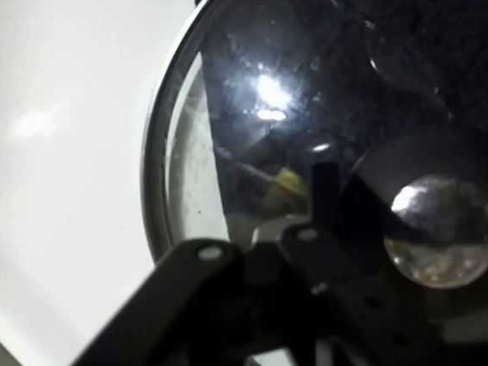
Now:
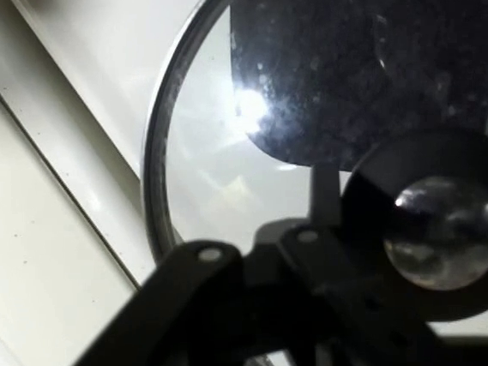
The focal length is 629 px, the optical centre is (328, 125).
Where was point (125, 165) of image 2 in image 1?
out of view
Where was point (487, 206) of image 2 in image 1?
moved
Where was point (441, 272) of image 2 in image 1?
moved
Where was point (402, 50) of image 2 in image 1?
moved
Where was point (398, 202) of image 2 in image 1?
moved
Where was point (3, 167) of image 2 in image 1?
out of view
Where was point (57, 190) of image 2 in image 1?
out of view
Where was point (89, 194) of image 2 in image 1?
out of view
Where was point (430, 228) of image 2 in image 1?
moved
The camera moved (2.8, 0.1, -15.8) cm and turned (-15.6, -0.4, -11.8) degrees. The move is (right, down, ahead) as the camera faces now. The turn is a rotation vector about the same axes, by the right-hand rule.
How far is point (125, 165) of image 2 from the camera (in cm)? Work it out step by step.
Match in image 1: out of view, so can't triangulate
Depth ~ 40.0 cm
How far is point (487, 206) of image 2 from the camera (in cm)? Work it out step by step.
Match in image 1: it moved, so can't triangulate
Depth ~ 15.1 cm
